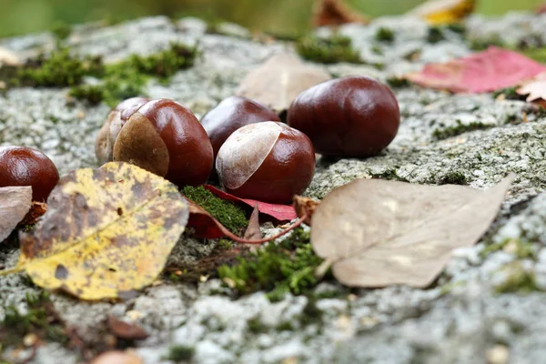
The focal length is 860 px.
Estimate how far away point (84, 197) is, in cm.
24.2
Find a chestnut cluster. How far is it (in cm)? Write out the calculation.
Location: (254, 136)
Opposite edges: (96, 150), (399, 123)
Size in the image = √((399 - 96)² + (150 - 123)²) = 304 px
True size ≈ 9.9 cm
Distance from the camera = focal length × true size / size in the image = 860 × 9.9 / 304 = 28.0 cm
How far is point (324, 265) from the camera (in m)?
0.223
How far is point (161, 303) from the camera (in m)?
0.229
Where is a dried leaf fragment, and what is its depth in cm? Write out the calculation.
Location: (399, 229)
Opposite edges: (313, 246), (497, 211)
Size in the image = √((497 - 313)² + (246 - 211)²) = 187 px
True size ≈ 5.0 cm
Distance from the camera = focal length × true size / size in the image = 860 × 5.0 / 187 = 23.0 cm
